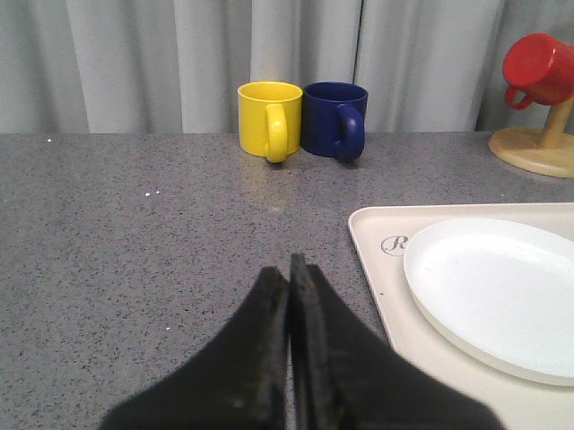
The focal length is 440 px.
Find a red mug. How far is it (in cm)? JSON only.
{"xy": [539, 62], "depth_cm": 51.0}
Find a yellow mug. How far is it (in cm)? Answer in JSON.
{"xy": [270, 103], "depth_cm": 55.8}
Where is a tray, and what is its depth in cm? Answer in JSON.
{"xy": [526, 405], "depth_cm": 28.6}
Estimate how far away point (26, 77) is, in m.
0.633
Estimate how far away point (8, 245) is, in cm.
41.9
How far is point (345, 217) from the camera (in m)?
0.476
